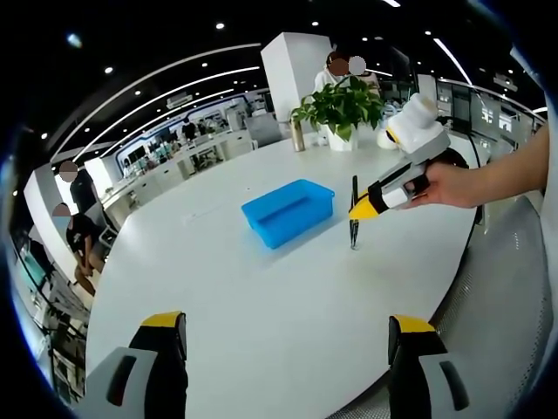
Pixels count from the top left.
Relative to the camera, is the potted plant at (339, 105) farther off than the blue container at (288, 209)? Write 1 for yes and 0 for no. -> 1
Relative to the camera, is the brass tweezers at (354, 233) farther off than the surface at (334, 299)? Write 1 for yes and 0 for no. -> 1
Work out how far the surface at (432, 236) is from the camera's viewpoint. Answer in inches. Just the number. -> 10.7
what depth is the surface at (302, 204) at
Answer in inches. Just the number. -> 17.5
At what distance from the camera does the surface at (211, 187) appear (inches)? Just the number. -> 28.1
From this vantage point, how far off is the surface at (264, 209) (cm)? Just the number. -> 41.8
